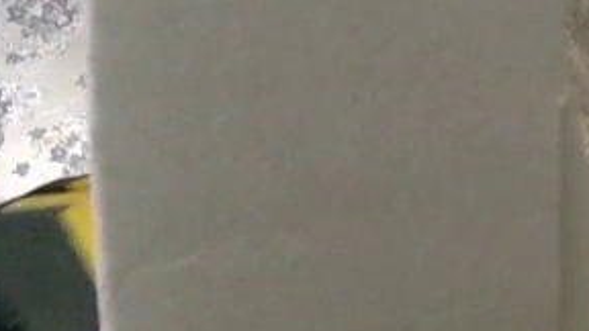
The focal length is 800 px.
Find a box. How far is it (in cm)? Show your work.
Pixel: (328, 43)
Edges: (93, 134), (571, 111)
Apparent size = √((571 − 93)² + (134 − 111)²) = 479 px
True size ≈ 3.1 cm
Distance = focal length × true size ÷ apparent size = 800 × 3.1 ÷ 479 = 5.2 cm
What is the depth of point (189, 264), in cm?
5.2
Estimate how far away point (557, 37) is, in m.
0.052
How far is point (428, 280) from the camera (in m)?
0.053
